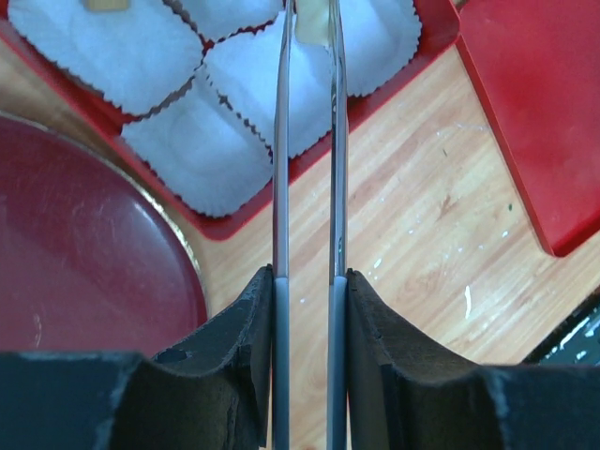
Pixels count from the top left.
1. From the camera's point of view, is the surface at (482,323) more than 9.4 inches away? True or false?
True
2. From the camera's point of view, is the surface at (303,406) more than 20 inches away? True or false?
False
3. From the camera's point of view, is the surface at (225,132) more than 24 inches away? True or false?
False
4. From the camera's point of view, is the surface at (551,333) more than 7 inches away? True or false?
True
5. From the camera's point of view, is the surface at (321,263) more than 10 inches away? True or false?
True
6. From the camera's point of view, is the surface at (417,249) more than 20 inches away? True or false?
False
